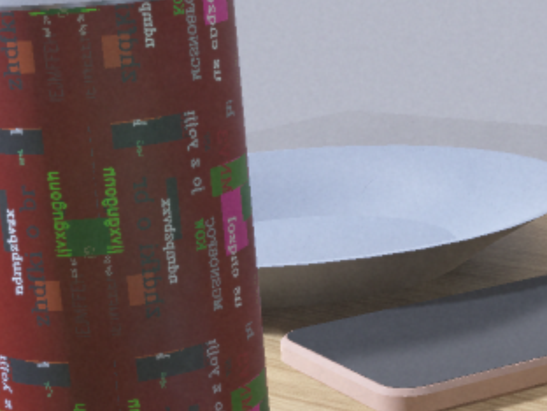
Camera distance of the can at column 113, row 216? (Unit: centimetres) Just the number.

36.9

Is the camera closer to point column 90, row 262 than to the phone at column 546, row 329? (yes/no)

yes

From this vantage point, how far off is point column 62, row 136? (Unit: centimetres) Just the number.

36.6

